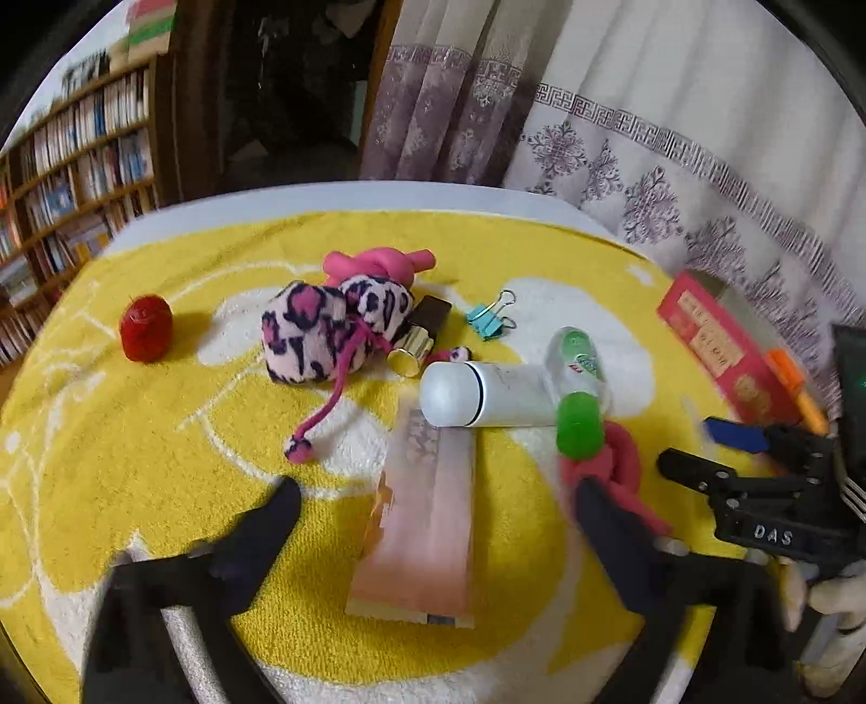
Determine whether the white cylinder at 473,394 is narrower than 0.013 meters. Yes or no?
No

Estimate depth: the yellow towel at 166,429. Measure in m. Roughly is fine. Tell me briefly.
About 0.13 meters from the camera.

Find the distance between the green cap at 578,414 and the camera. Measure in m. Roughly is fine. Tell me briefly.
About 0.13 meters from the camera.

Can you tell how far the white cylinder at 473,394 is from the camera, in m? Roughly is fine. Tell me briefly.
About 0.14 meters.

